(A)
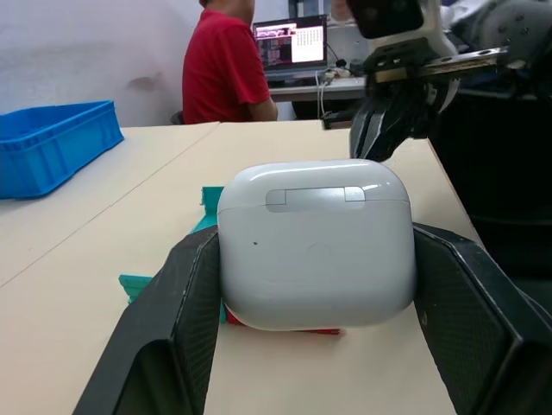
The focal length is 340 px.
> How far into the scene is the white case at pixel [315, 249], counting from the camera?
85 millimeters.
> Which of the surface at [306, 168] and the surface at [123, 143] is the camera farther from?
The surface at [123, 143].
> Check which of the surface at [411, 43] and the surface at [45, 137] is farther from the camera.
The surface at [45, 137].
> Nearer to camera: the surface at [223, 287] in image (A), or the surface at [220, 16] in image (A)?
The surface at [223, 287] in image (A).
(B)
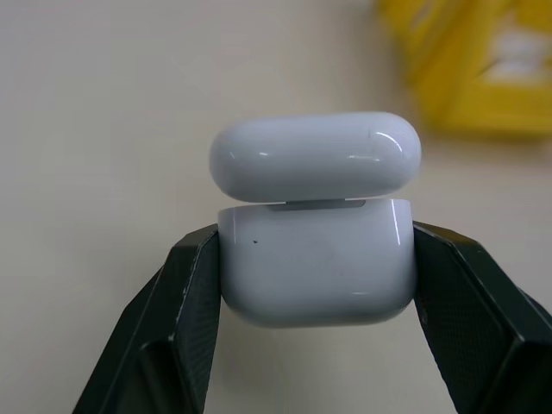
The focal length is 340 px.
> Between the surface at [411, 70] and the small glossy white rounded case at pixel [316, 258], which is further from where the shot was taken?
The surface at [411, 70].
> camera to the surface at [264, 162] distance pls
75 millimeters.
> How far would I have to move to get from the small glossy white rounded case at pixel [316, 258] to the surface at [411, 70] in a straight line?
185 millimeters.
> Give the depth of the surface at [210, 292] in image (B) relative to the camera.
80 millimeters.
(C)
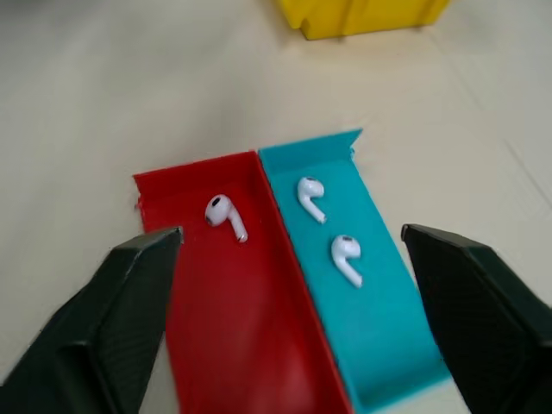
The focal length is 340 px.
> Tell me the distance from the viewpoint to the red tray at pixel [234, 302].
205 millimeters.
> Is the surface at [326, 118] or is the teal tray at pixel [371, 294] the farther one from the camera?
The surface at [326, 118].
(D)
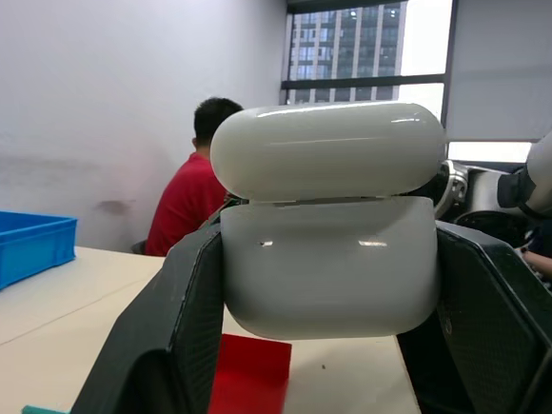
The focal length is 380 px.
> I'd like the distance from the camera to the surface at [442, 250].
86 millimeters.
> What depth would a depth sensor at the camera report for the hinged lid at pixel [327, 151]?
80 millimeters.
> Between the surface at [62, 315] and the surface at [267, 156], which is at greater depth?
The surface at [62, 315].
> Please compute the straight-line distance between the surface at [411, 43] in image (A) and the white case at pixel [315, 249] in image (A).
193 millimeters.
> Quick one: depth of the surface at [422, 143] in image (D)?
79 millimeters.
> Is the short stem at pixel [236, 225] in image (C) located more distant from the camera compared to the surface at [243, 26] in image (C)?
No.
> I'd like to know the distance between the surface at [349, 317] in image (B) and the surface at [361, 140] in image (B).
41 millimeters.
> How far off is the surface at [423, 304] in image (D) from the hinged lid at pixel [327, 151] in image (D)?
39 millimeters.
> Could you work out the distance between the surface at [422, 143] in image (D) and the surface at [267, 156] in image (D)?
33 millimeters.
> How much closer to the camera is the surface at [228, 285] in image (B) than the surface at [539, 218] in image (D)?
250 millimeters.
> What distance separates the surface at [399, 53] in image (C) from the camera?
334 millimeters.
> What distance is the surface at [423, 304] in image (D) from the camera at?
81 millimeters.
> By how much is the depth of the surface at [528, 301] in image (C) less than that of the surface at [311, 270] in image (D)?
23 millimeters.
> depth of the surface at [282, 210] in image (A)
88 millimeters.
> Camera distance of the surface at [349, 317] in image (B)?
79 millimeters.
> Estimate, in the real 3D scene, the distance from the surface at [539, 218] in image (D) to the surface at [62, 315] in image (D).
549 millimeters.
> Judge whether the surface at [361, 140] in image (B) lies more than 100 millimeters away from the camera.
No.
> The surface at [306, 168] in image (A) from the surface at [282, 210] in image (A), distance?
14 millimeters.
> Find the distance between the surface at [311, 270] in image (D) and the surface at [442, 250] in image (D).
31 millimeters.
